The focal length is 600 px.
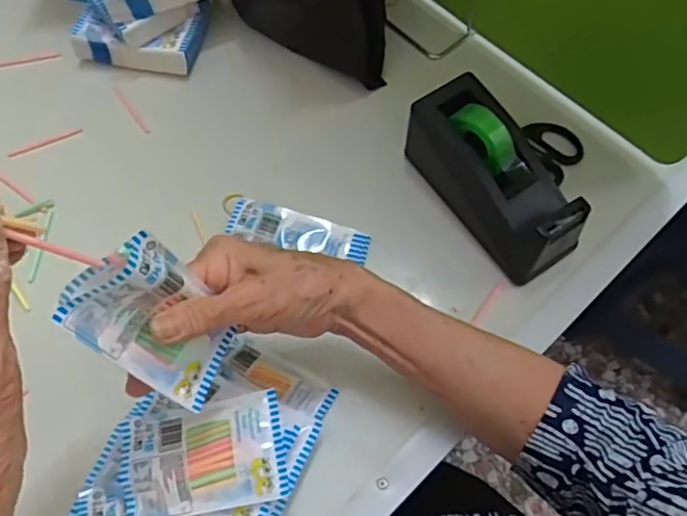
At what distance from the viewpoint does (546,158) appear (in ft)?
1.63

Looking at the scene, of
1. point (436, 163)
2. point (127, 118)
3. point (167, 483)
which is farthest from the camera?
point (127, 118)

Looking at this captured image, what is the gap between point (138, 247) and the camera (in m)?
0.29

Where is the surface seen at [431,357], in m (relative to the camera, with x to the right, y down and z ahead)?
(0.054, 0.060, 0.362)

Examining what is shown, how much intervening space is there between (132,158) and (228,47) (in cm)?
13.7

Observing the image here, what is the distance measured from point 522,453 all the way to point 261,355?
0.19 meters

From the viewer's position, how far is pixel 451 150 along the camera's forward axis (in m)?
0.44

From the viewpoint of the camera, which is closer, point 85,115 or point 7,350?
point 7,350

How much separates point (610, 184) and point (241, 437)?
340mm

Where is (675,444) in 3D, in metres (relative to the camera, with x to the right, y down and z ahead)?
(0.189, 0.106, 0.335)

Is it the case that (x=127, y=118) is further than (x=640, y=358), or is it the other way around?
(x=640, y=358)

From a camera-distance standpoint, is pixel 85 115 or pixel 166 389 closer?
pixel 166 389

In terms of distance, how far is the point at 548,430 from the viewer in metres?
0.35

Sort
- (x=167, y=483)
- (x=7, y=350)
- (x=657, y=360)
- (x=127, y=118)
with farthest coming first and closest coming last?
(x=657, y=360), (x=127, y=118), (x=167, y=483), (x=7, y=350)

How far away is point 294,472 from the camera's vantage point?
383mm

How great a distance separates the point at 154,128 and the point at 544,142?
340 millimetres

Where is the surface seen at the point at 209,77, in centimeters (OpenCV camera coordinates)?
(-12.2, -16.4, 54.6)

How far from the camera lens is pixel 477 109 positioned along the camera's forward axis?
42.4 cm

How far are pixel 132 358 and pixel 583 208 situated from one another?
11.91 inches

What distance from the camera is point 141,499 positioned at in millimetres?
373

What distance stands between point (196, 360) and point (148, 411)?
79mm

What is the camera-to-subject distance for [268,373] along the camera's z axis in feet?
1.40

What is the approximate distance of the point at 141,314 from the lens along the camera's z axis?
0.31 meters
